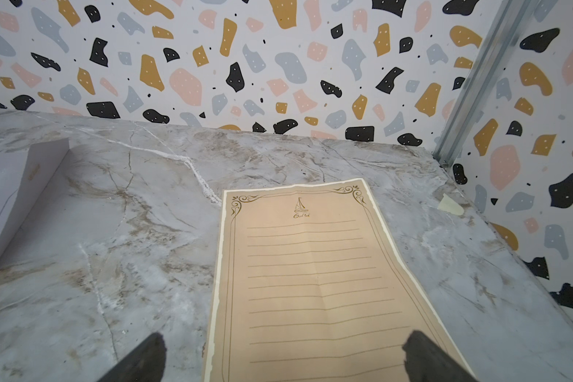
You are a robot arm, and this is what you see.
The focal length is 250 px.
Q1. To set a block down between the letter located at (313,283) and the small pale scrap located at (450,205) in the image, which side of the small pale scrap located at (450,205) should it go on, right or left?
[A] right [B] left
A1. B

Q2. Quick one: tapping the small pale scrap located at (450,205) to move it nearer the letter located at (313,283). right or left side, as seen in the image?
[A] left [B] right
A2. B

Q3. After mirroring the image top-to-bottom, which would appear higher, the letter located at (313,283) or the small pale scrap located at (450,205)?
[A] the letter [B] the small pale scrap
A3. A

